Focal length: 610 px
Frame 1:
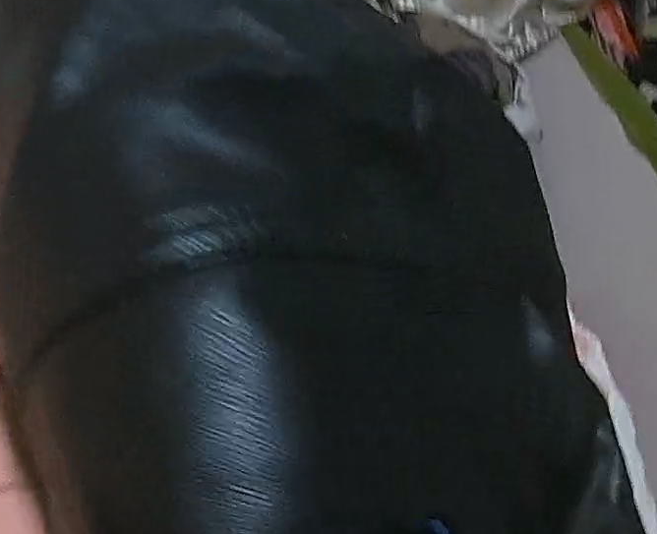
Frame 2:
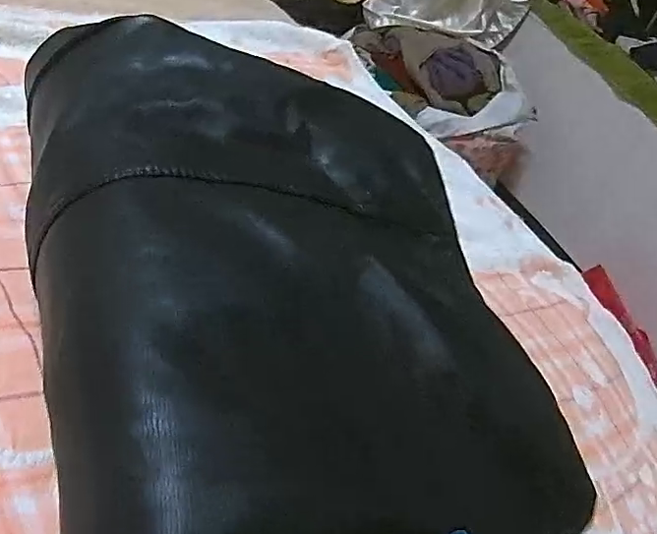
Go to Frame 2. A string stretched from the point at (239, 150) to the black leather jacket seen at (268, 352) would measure 0.10 m.
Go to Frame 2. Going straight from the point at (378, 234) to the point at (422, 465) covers 0.11 m.
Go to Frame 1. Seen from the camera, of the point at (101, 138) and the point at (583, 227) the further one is the point at (583, 227).
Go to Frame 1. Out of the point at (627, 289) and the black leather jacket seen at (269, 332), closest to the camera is the black leather jacket seen at (269, 332).
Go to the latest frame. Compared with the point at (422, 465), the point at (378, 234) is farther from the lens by 0.08 m.
